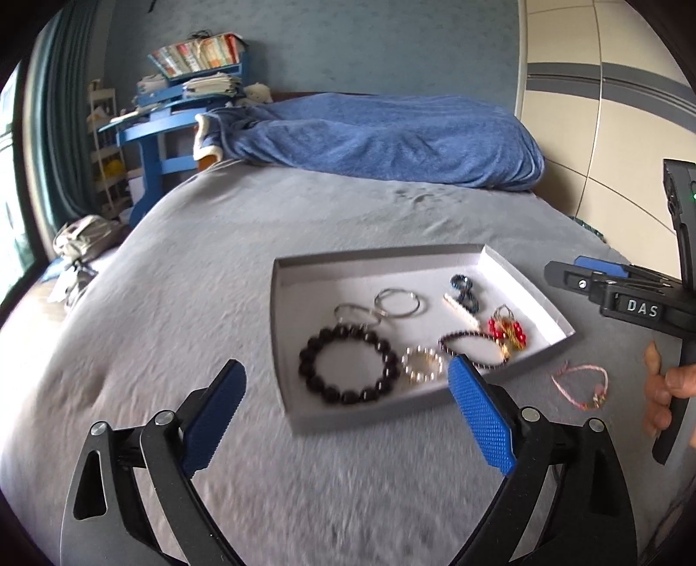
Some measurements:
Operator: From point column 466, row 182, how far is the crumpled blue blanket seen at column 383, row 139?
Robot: approx. 33.8 centimeters
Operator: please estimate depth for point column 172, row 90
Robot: approx. 100.5 centimeters
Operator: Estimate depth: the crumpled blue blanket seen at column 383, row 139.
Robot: approx. 84.2 centimeters
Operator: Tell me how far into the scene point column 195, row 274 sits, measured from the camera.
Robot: approx. 31.2 centimeters
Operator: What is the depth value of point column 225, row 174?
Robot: approx. 68.1 centimeters
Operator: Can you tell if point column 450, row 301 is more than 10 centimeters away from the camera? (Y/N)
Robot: Y
